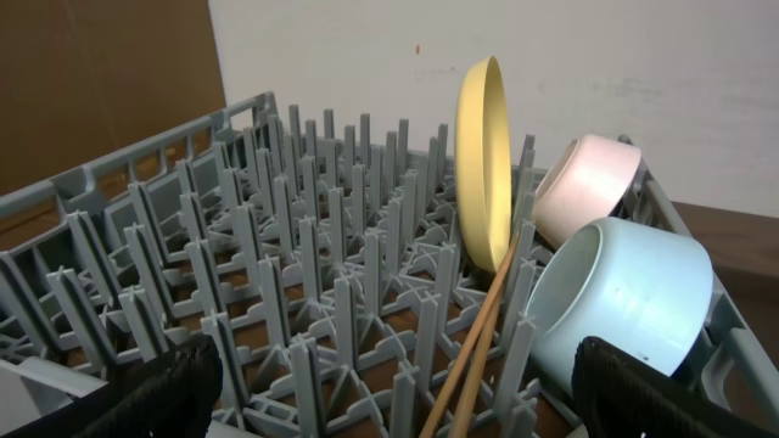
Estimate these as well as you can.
Which way should the end effector shift to line up with the cup seen at column 626, row 281, left or right?

right

remaining TCP advance to the cup seen at column 626, row 281? Give it in millimetres. Roughly is fine.

91

